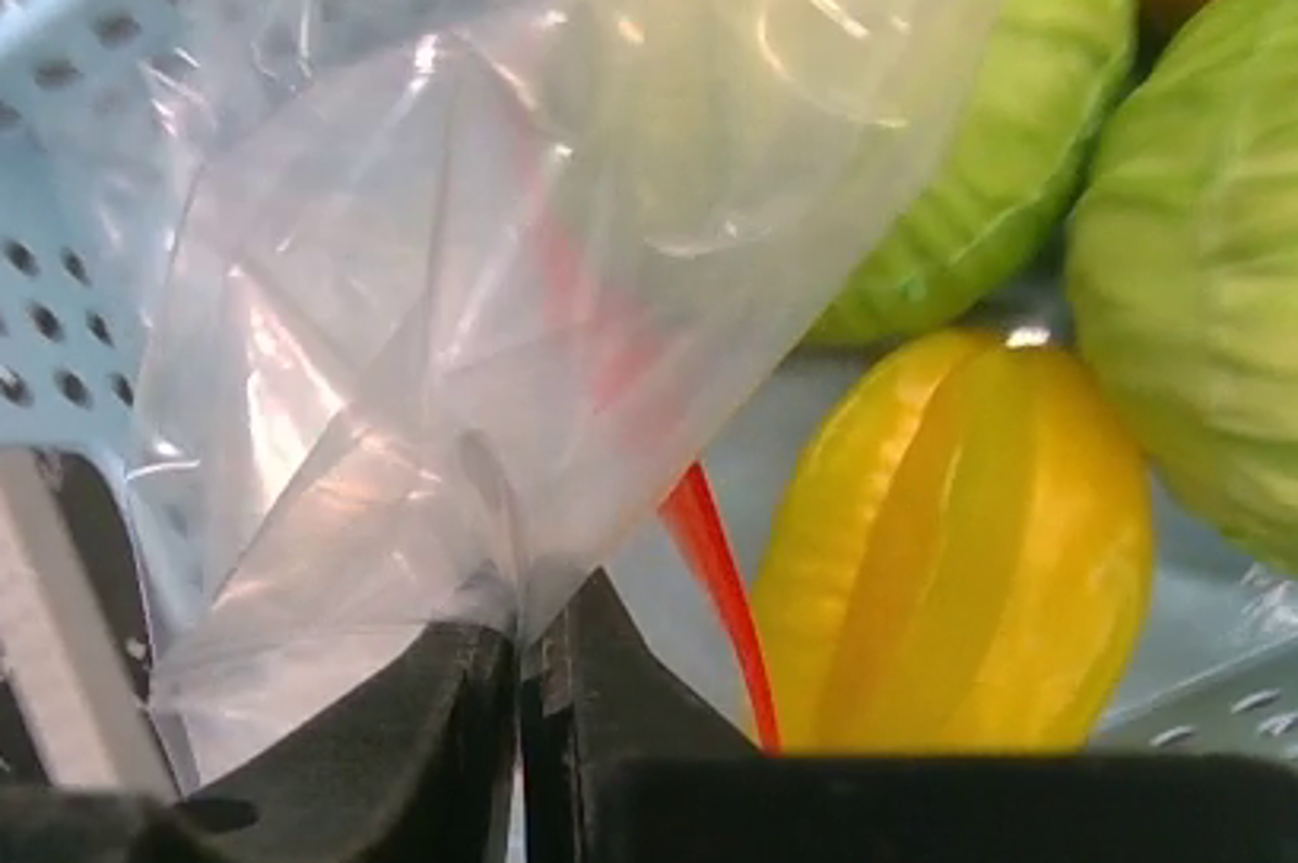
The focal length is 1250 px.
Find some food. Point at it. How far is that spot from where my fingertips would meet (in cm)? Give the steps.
Where the fingertips would meet: at (527, 581), depth ≈ 14.9 cm
Food: at (956, 569), depth ≈ 20.2 cm
Forward = object depth - fingertip depth = 20.2 - 14.9 = 5.3 cm
Right of the fingertips ≈ 6.7 cm
Down from the fingertips ≈ 0.4 cm
Total distance = √(forward² + right² + down²) = √(5.3² + 6.7² + 0.4²) = 8.6 cm
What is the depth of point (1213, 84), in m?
0.162
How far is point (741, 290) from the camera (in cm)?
16.1
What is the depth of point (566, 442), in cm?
15.6
